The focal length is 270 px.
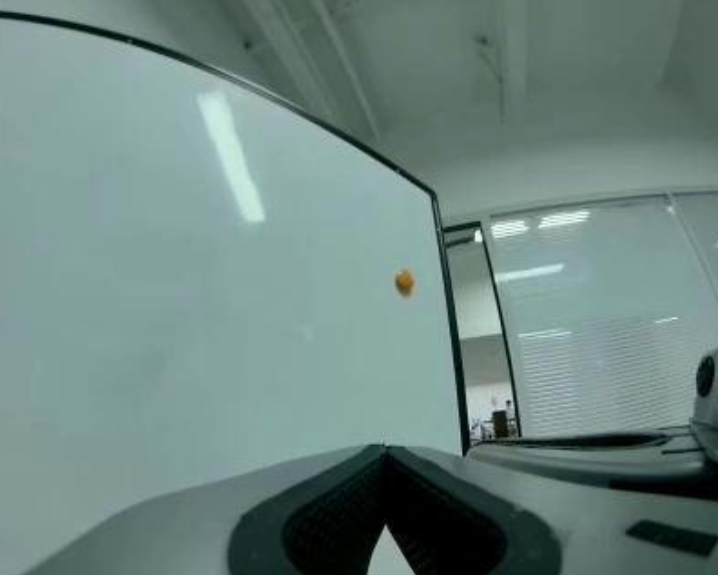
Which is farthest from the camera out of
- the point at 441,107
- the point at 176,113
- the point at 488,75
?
the point at 441,107

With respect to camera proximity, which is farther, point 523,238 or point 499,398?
point 499,398

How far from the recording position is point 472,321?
1.969 m

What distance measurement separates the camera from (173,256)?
206mm

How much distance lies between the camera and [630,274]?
1.078 meters

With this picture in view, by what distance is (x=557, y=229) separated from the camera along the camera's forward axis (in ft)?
4.348

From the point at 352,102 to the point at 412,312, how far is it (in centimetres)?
224.0

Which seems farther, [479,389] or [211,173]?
[479,389]

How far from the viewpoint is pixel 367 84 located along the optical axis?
194.9cm

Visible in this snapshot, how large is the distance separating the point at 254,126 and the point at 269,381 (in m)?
0.289

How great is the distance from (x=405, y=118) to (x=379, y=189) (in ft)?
7.440

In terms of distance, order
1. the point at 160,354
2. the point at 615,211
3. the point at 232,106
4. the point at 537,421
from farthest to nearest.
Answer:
the point at 615,211 > the point at 537,421 > the point at 232,106 > the point at 160,354

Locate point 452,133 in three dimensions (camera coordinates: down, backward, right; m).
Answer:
(-1.244, -1.977, 0.720)

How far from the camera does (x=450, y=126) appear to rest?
2011 mm

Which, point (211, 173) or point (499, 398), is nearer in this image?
point (211, 173)

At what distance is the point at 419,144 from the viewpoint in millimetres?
2065

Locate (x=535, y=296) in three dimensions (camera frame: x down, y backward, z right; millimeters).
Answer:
(35, -1259, 917)

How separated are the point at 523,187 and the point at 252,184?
1826mm

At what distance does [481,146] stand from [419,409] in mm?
2112

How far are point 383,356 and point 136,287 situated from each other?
246mm

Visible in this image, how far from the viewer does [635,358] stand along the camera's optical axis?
945 mm

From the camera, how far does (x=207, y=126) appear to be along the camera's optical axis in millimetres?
261

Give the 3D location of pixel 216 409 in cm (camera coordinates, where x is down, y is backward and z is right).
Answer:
(9.1, -18.7, -11.1)
